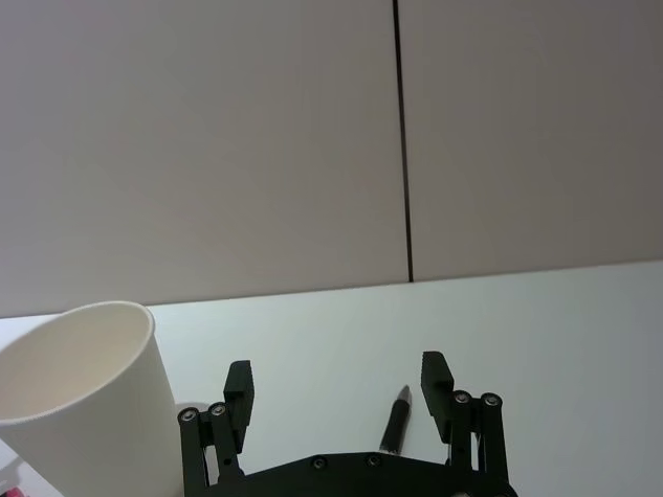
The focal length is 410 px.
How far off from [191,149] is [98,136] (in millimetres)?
82

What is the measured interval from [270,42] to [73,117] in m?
0.18

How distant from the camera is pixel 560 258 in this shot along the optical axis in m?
0.39

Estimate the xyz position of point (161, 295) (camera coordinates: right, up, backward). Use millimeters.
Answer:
(-183, -51, -442)

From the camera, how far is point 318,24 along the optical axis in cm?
30.1

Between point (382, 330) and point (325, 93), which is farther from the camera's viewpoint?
point (382, 330)

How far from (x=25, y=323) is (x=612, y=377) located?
56.2cm

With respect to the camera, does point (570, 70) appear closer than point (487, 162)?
Yes

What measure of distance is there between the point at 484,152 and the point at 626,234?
0.514 feet

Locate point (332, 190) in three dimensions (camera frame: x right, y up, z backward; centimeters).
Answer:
(0.1, 5.1, -36.7)

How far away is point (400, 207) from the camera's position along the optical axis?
37.1 cm

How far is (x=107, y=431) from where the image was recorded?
0.20 m

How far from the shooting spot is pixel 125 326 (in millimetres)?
244

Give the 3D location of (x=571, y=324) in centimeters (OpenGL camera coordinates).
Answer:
(19.7, -6.3, -33.8)

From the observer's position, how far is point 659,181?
0.34 metres

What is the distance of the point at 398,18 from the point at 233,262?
261 millimetres

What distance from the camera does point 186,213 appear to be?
1.279 ft

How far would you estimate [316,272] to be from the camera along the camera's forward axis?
0.41 m

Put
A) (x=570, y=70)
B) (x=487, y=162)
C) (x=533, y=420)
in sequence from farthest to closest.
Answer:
(x=487, y=162) > (x=570, y=70) > (x=533, y=420)

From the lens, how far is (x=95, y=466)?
211 mm

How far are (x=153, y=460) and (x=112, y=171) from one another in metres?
0.26

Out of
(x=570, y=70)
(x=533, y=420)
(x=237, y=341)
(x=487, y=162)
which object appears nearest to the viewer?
(x=533, y=420)

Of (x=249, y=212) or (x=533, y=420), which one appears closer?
(x=533, y=420)
